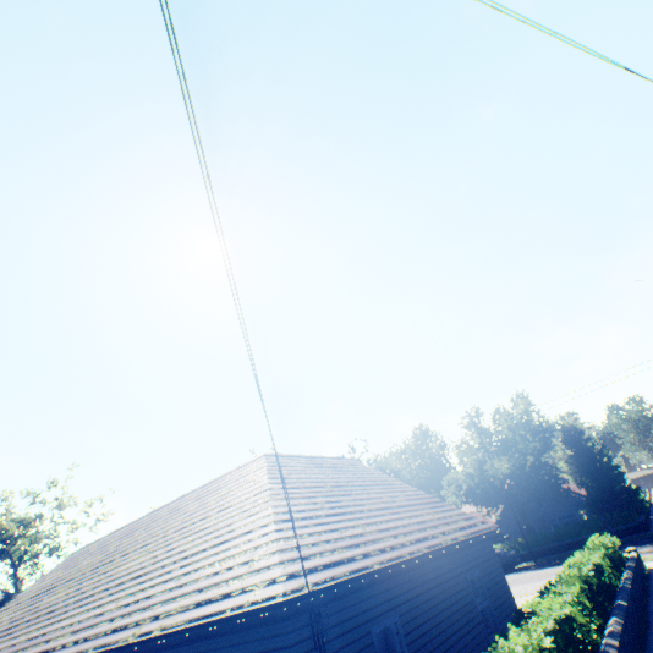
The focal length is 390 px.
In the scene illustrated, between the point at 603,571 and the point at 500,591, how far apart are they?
189 inches

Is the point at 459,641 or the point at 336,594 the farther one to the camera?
the point at 459,641

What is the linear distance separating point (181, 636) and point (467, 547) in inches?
341

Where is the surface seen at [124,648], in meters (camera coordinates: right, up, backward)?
(-4.10, -6.67, -8.02)

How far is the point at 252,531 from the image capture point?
887cm

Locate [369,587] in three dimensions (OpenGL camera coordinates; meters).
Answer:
(0.90, -5.37, -7.75)

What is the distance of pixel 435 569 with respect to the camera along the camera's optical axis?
32.3 feet

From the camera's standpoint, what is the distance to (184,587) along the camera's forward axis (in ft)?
27.9

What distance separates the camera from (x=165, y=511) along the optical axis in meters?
16.1

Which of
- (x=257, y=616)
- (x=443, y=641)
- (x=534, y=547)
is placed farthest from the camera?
(x=534, y=547)

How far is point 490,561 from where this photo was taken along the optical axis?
1248cm

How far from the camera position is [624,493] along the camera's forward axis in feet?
107

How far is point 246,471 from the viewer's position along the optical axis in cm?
1382

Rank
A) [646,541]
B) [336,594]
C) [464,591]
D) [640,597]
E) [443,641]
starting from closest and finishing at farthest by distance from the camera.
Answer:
[336,594] < [443,641] < [464,591] < [640,597] < [646,541]

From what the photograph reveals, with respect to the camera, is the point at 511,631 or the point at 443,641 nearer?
the point at 511,631

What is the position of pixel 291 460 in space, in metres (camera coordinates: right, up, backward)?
(-1.26, -5.20, -14.60)

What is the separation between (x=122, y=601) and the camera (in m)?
10.1

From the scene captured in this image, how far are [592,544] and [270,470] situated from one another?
13509 millimetres

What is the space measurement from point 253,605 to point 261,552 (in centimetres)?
149

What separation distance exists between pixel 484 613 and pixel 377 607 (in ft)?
29.5

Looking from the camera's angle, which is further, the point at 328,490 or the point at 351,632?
the point at 328,490

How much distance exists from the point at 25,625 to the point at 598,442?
180 ft

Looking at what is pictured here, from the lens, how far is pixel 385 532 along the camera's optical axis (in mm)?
9942
